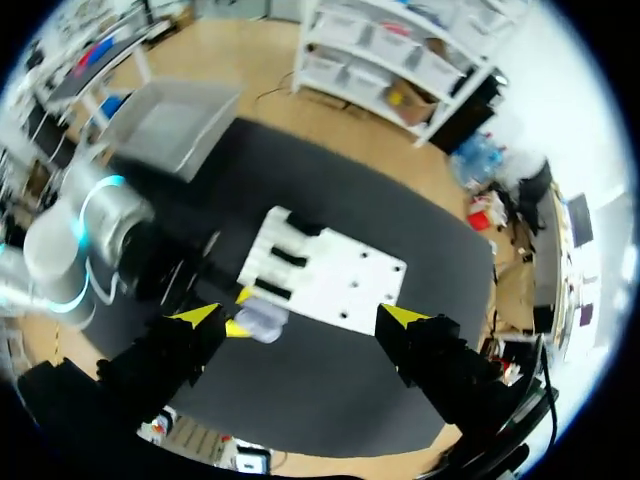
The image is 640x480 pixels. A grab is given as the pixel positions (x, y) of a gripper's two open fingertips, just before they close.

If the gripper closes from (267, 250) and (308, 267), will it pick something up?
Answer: Yes

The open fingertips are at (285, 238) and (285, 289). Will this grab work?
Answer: No

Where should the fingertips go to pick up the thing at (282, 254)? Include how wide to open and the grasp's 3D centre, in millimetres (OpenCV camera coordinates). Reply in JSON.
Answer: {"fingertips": [[283, 269], [291, 249]], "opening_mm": 40, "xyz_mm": [-35, 46, 370]}

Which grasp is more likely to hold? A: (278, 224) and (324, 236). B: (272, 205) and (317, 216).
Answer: A

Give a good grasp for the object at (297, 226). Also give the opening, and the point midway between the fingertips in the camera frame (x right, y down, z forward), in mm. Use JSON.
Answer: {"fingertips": [[297, 240], [306, 218]], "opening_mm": 44, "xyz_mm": [-10, -7, 384]}

